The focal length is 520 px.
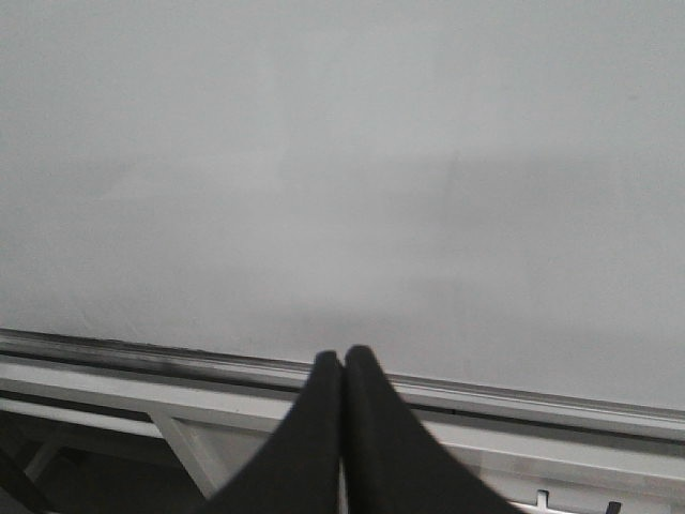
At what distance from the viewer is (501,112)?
0.568 feet

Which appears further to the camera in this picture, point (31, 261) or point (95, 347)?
point (95, 347)

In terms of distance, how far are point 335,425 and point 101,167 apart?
19.7cm

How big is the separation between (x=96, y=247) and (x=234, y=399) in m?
0.134

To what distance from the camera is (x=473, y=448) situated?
298 mm

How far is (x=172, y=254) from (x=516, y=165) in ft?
0.547

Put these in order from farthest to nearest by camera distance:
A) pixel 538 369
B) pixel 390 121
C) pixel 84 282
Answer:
pixel 84 282 > pixel 538 369 > pixel 390 121

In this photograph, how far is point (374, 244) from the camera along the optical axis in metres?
0.221

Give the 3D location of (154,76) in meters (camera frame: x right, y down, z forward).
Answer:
(-0.072, -0.063, 0.197)

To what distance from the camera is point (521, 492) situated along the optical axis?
1.089 ft

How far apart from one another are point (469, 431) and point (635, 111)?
0.204 meters

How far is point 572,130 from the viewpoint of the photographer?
17.1 cm

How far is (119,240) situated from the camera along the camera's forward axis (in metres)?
0.263

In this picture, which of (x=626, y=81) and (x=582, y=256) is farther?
(x=582, y=256)

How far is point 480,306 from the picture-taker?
9.03 inches

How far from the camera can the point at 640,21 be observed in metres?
0.148

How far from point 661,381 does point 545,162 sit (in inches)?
4.86

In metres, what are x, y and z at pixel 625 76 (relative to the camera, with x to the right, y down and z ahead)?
(0.083, -0.050, 0.157)

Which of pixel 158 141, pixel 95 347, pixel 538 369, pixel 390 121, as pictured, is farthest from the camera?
pixel 95 347

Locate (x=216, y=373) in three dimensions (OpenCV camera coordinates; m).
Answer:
(-0.078, 0.076, 0.314)

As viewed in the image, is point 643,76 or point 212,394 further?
point 212,394

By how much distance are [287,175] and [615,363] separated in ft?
0.537

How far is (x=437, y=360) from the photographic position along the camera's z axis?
261 mm
